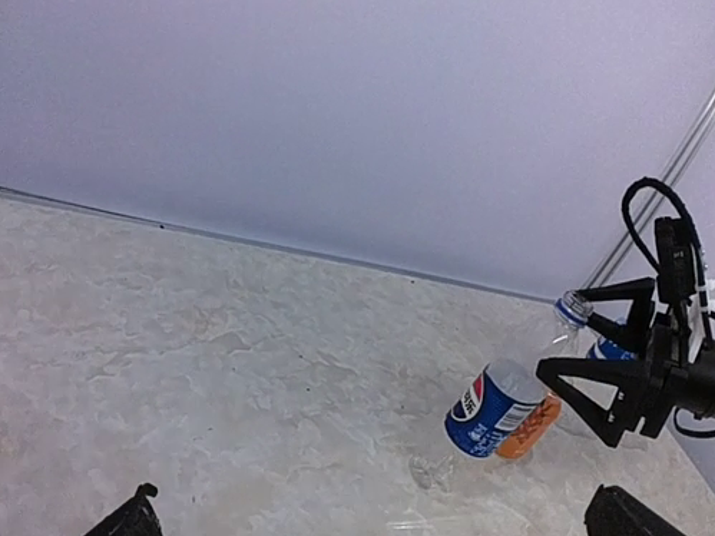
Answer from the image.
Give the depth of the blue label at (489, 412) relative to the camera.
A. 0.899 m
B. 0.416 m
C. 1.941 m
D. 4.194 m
B

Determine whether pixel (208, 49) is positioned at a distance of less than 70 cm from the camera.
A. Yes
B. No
A

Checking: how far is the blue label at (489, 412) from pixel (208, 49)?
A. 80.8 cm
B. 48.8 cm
B

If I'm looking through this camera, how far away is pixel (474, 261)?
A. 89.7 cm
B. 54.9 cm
A

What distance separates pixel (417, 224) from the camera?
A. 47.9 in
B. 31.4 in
B

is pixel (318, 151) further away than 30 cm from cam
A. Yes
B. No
A

